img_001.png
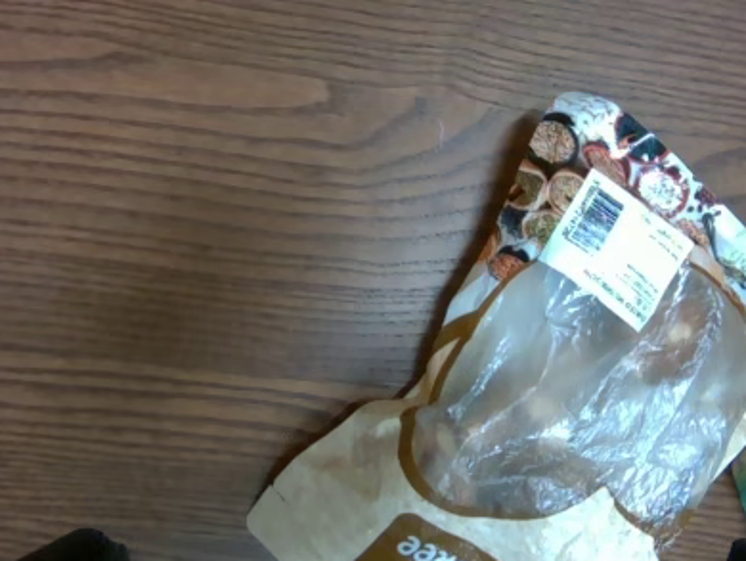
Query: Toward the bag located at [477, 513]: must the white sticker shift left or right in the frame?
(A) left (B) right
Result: (A) left
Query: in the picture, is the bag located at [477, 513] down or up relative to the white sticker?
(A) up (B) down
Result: (B) down
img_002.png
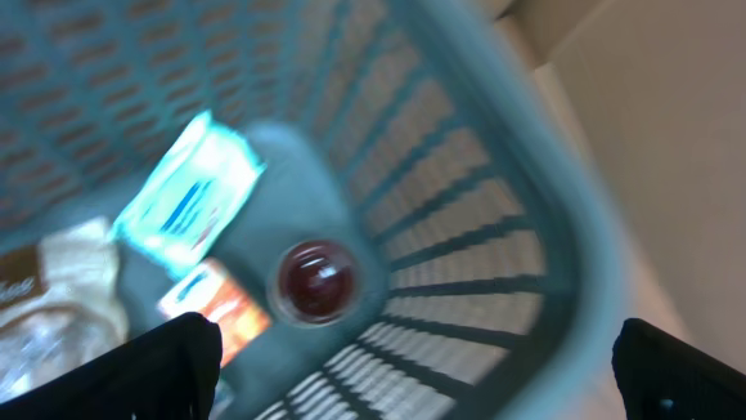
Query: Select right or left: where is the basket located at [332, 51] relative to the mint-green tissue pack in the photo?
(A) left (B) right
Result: (B) right
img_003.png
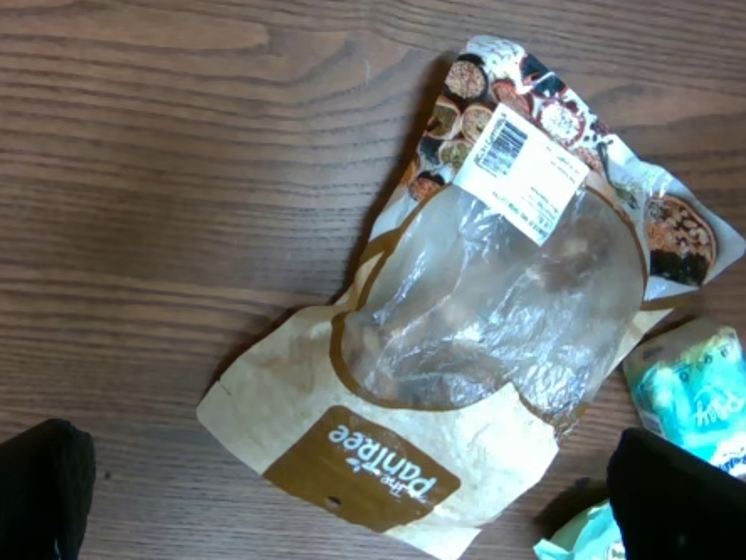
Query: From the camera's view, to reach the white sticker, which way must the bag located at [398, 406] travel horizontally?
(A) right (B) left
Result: (A) right
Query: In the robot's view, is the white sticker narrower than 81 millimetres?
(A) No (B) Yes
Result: (B) Yes
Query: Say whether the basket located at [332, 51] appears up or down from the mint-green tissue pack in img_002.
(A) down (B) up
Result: (B) up
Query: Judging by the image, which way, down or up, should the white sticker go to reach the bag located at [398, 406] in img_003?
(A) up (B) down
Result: (B) down
